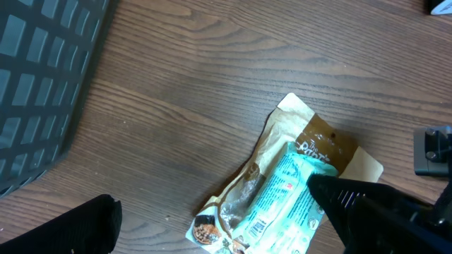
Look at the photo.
**Give the coordinates of the barcode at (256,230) relative to where the fingertips meet when the gripper is closed, in inches, camera axes x right, y up, z backward.**
(1.4, -3.3, -6.5)

**In inches, what are the coordinates of the teal packet in a camera-aligned frame (x right, y up, z backward) whose origin is the gripper's fingertip point?**
(2.3, -3.1, -6.4)

